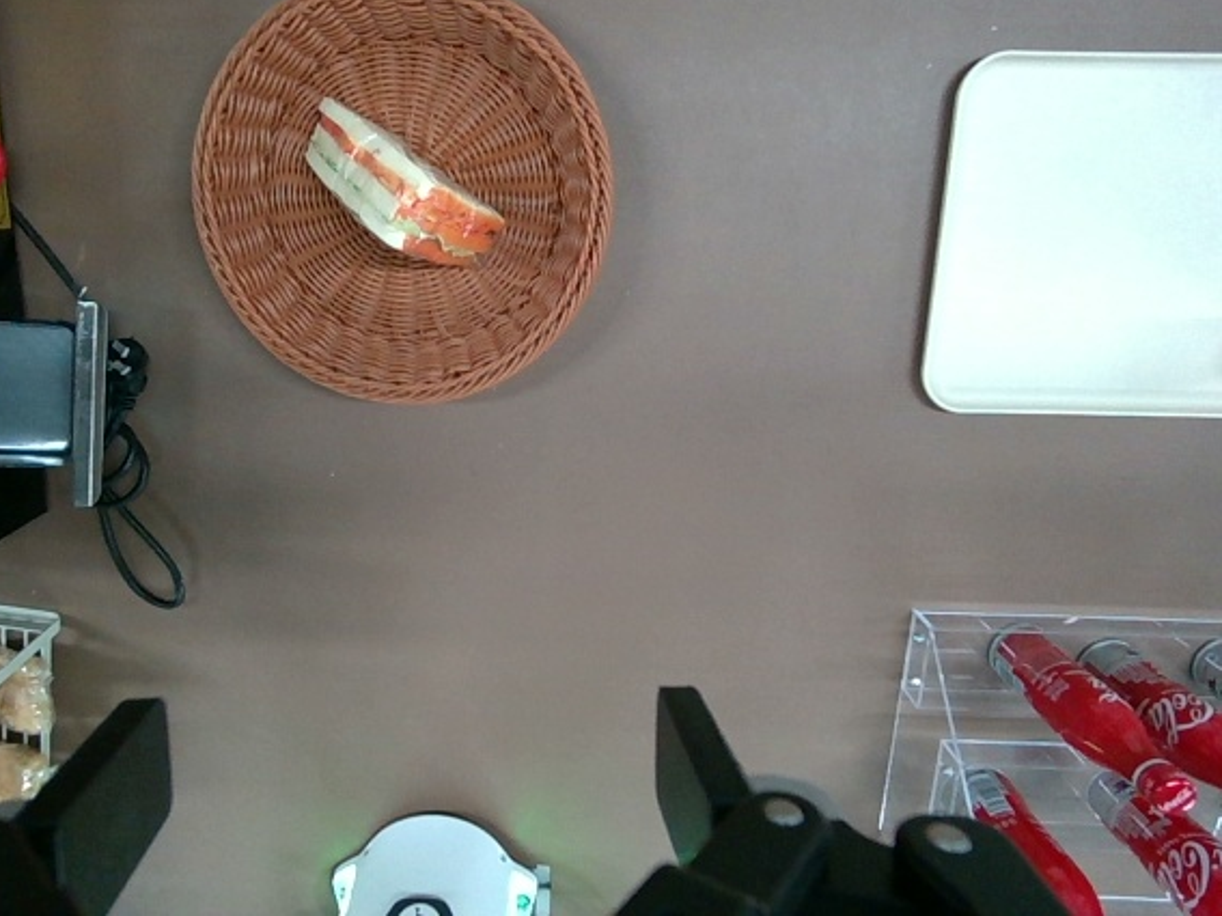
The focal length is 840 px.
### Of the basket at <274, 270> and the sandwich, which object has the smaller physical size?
The sandwich.

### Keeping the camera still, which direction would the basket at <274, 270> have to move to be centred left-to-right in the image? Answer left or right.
Right.

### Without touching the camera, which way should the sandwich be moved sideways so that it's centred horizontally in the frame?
Right.

